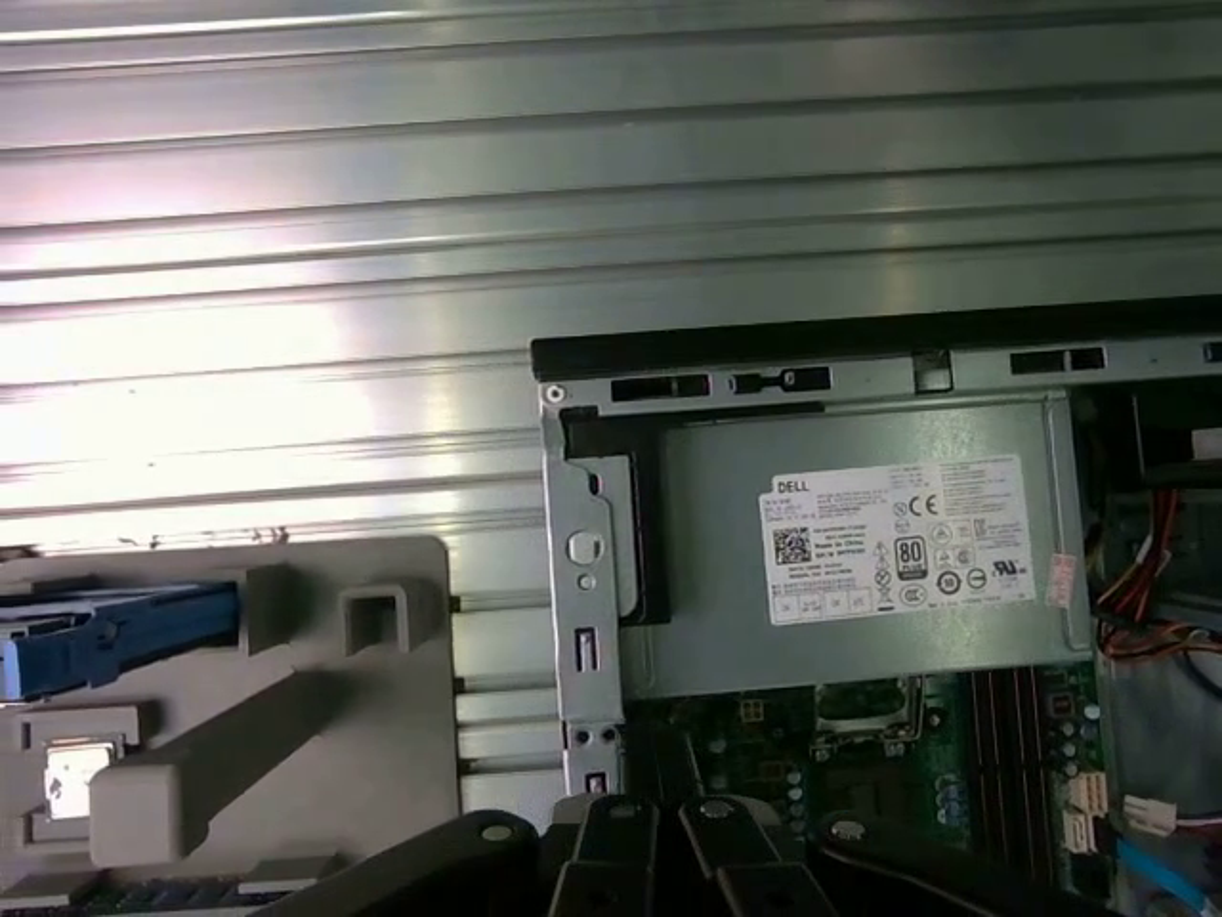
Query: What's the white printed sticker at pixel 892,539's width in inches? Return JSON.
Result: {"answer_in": 1.6}
